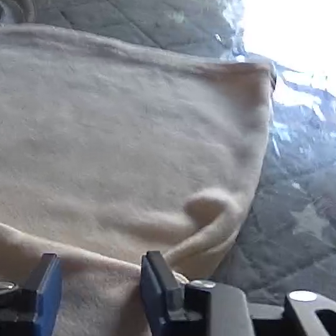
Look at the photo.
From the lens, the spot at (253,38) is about 39 centimetres away.
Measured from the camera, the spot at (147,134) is 26 centimetres away.
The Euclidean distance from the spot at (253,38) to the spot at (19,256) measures 29 centimetres.
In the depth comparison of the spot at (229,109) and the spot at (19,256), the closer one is the spot at (19,256).
